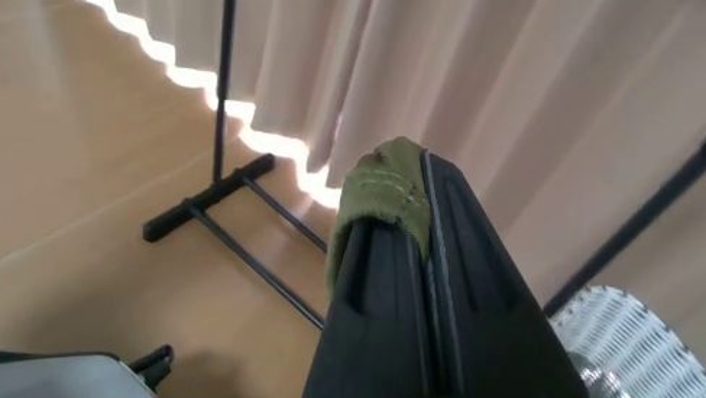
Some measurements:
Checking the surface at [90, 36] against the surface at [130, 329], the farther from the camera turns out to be the surface at [90, 36].
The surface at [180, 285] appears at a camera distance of 985 millimetres.
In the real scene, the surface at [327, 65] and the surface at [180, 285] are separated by 563 millimetres, point to point.
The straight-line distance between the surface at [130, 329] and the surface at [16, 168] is 485 millimetres.
